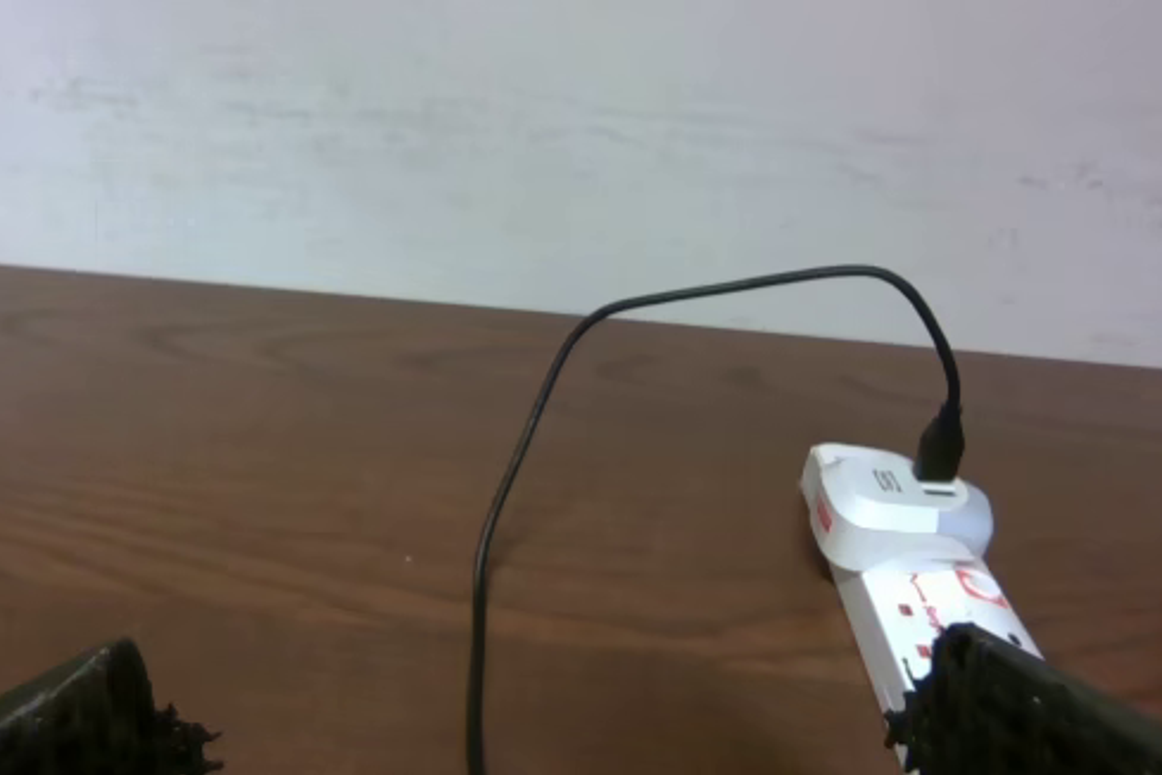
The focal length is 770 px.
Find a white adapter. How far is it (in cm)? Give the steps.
Location: (899, 526)
Opposite edges: (838, 585), (991, 526)
Span in the image = sqrt((991 - 838)**2 + (585 - 526)**2) = 164 px
True span ~ 6.6 cm
Distance = focal length * true span / span in the image = 770 * 6.6 / 164 = 31.0 cm
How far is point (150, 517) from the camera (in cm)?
37.6
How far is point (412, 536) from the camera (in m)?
0.372
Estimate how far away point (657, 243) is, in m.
0.583
